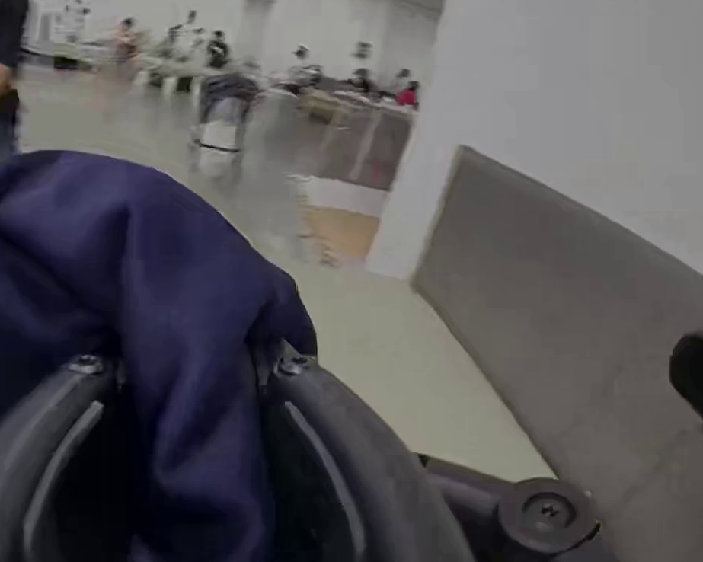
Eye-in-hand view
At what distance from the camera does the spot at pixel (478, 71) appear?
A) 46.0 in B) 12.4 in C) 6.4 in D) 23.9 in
A
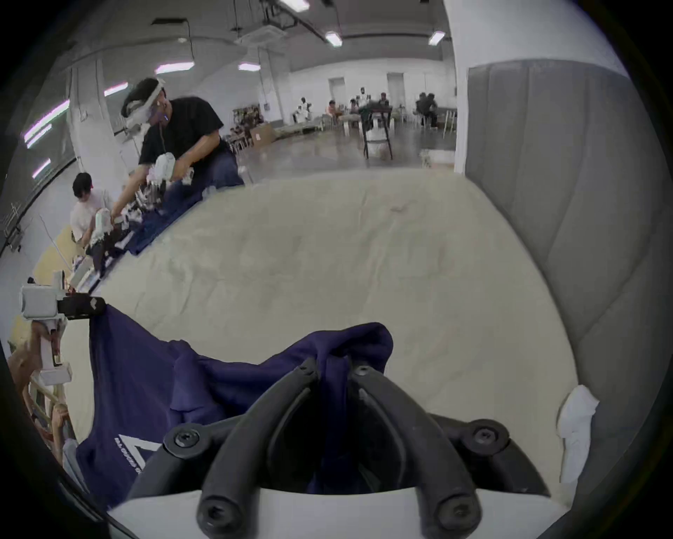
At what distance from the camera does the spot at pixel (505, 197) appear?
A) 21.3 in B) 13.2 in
B
